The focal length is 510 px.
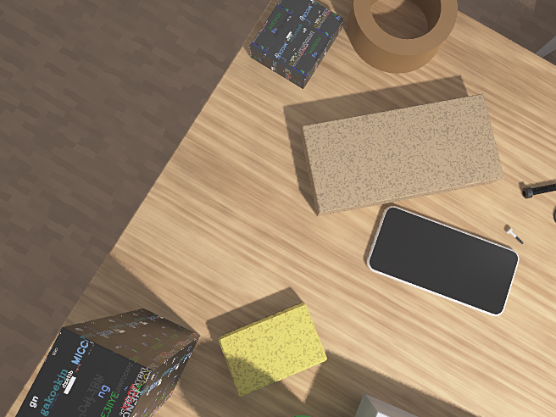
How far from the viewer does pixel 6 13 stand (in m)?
1.484

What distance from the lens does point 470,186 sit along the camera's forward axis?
0.541 metres

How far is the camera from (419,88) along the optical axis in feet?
1.870

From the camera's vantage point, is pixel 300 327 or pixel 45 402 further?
pixel 300 327

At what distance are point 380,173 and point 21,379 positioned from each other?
4.029 feet

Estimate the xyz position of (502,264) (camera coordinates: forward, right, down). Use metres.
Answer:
(0.535, 0.241, 0.061)

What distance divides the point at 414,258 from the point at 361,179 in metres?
0.104

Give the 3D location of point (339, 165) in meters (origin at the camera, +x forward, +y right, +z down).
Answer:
(0.523, 0.064, -0.044)

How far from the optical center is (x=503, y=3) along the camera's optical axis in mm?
1489

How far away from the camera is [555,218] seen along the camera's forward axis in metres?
0.546

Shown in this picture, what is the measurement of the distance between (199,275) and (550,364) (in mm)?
386

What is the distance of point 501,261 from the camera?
1.756 ft

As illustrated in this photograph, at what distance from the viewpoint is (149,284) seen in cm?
54.1

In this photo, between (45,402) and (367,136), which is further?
(367,136)

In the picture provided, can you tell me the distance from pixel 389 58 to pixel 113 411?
0.422 meters

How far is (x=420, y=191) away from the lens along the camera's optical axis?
0.519 metres
